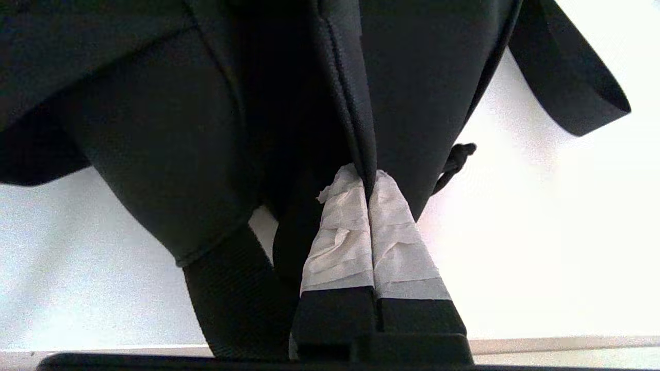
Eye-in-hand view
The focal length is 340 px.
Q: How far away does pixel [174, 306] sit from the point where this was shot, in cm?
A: 13.6 centimeters.
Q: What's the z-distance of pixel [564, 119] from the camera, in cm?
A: 27.4 centimeters.
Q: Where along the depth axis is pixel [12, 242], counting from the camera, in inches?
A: 4.8 inches.
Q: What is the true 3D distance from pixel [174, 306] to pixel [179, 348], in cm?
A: 1.7 centimeters.
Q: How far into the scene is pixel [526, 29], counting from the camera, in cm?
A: 27.2 centimeters.
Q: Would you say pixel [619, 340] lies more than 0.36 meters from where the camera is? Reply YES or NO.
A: NO.
